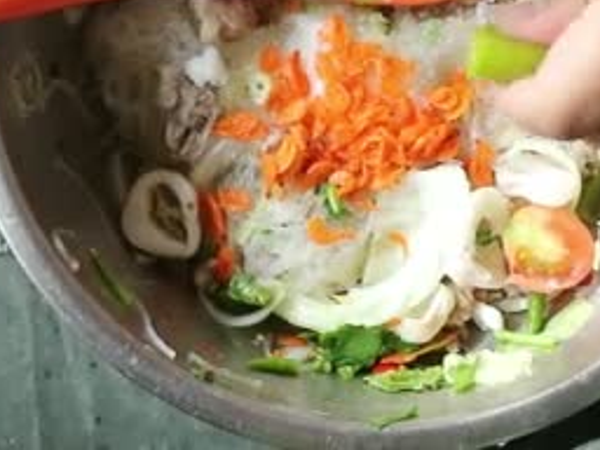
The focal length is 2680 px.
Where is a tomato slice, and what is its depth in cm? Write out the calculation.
Pixel: (547, 249)
Edges: (502, 233), (594, 266)
Span in the image = √((594 - 502)² + (266 - 233)²) = 98 px
True span ≈ 3.6 cm
Distance from the camera = focal length × true span / span in the image = 2680 × 3.6 / 98 = 98.4 cm
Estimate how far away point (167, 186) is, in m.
0.994
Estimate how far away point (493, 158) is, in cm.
99.7
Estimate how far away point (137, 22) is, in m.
1.002
